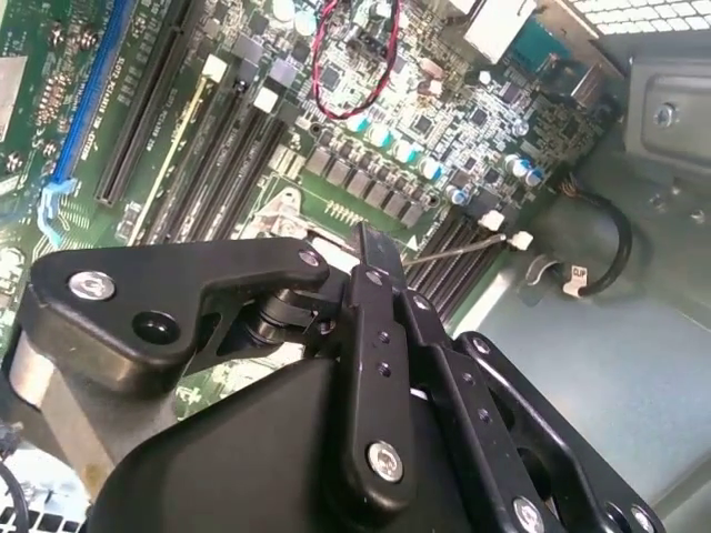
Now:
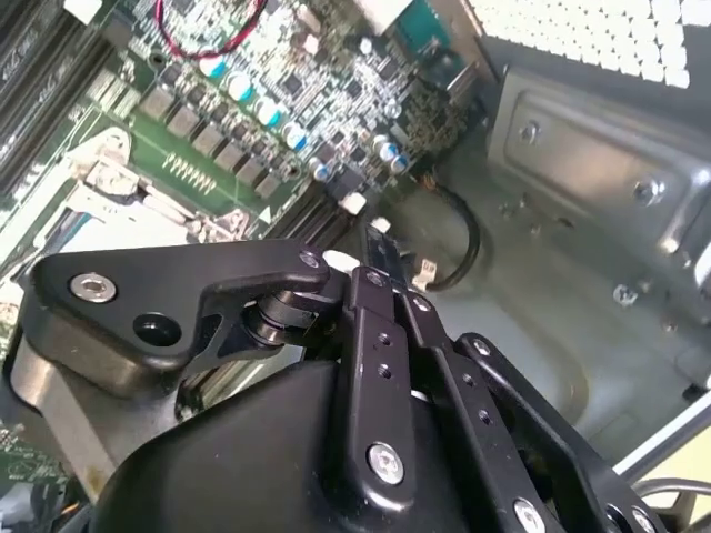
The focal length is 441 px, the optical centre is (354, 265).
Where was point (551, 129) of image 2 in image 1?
[689, 104]
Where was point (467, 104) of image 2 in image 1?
[598, 107]
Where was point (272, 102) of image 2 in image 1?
[408, 144]
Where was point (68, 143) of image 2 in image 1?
[257, 205]
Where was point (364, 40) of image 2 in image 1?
[483, 72]
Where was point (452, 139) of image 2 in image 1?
[589, 144]
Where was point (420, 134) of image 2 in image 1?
[552, 146]
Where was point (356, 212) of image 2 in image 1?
[495, 229]
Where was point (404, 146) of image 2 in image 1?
[537, 160]
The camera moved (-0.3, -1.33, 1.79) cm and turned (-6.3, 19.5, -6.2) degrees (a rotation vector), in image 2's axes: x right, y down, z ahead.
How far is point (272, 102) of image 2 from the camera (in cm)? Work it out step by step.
Match in image 1: (408, 144)
Lens distortion: small
With the camera's turn undone = (408, 144) rotated by (6.3, -19.5, 6.2) degrees = (272, 86)
Parallax in y = 86 − 102 = -16 px
Pixels from centre = 86 − 265 = -179 px
Depth = (focal length × move down − pixels from centre × move ahead) / parallax = (441 × (-1.33) − (-179) × 1.79) / (-16) = (-586.53 − (-320.41)) / (-16) = -266.12 / (-16) = 16.6 cm
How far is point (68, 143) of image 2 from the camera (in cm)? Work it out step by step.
Match in image 1: (257, 205)
Lens distortion: small
With the camera's turn undone = (257, 205) rotated by (6.3, -19.5, 6.2) degrees = (86, 120)
Parallax in y = 120 − 143 = -23 px
Pixels from centre = 120 − 265 = -145 px
Depth = (focal length × move down − pixels from centre × move ahead) / parallax = (441 × (-1.33) − (-145) × 1.79) / (-23) = (-586.53 − (-259.55)) / (-23) = -326.98 / (-23) = 14.2 cm
